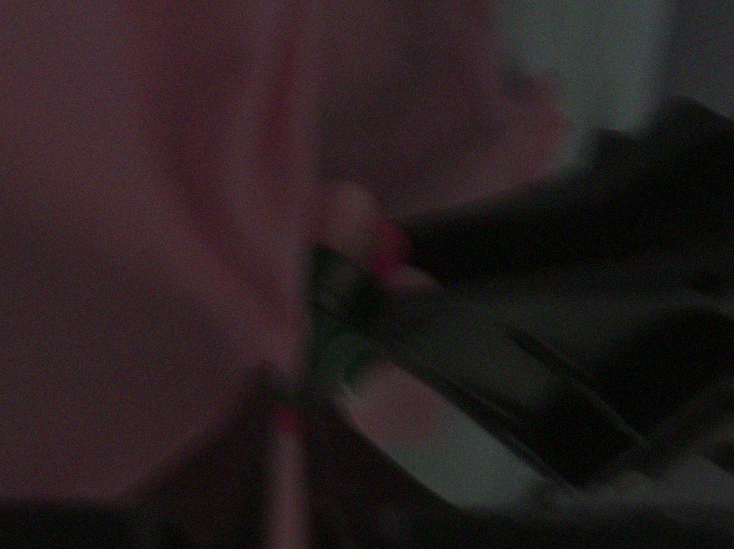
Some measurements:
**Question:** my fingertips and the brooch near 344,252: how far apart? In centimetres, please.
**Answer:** roughly 3.3 cm

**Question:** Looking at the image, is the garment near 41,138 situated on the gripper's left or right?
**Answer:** left

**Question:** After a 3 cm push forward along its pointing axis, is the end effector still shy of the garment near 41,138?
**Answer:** no

